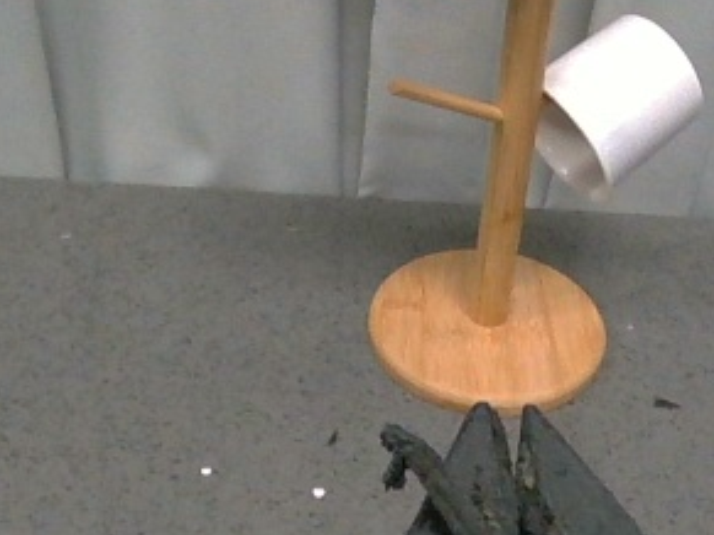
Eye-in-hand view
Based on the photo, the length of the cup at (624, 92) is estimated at 9.1 centimetres.
